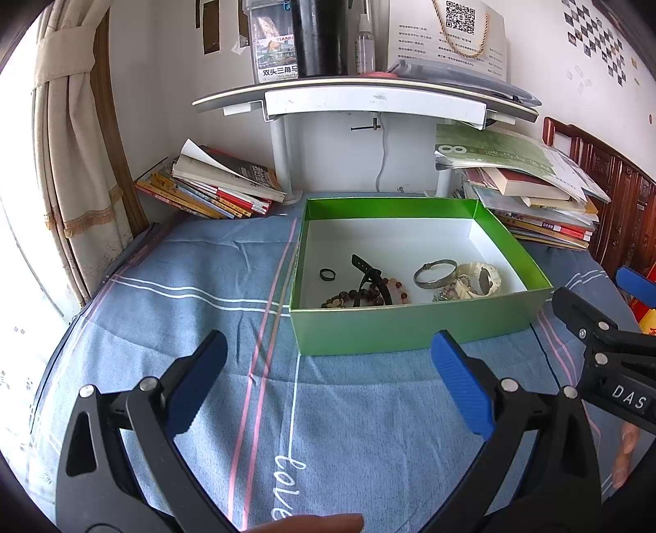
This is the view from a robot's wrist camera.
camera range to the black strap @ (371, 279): 297 millimeters
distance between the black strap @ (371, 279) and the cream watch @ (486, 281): 147 millimeters
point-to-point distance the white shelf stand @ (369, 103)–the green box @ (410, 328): 222 millimeters
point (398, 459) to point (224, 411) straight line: 158 millimeters
